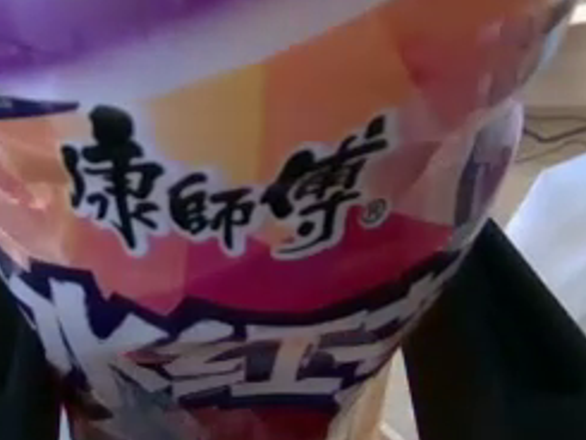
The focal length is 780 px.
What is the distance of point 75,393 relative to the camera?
0.086 meters

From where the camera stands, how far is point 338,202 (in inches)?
2.58

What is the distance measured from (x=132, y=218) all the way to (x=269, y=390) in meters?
0.028

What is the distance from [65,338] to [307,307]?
2.5 centimetres

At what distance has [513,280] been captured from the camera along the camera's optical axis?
0.099m

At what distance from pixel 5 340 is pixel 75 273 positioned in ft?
0.077

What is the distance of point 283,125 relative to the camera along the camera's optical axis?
5.9cm

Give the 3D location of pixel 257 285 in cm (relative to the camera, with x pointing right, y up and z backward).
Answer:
(-0.3, -0.6, -7.0)

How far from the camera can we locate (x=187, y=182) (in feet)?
0.200

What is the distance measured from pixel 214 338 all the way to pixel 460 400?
0.034 meters

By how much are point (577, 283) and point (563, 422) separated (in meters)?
0.583

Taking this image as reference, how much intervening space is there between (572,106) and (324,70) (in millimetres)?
1091

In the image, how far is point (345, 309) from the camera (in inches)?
3.00

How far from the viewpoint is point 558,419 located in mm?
82

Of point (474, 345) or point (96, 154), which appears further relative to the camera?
point (474, 345)

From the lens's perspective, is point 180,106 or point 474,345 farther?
point 474,345

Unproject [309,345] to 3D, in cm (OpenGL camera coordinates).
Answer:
(0.1, -1.2, -7.9)

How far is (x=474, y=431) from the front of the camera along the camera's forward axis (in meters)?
0.089

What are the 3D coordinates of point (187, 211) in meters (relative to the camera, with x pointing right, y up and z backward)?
(-0.009, 0.001, -0.063)

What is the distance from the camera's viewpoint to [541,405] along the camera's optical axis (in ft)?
0.275
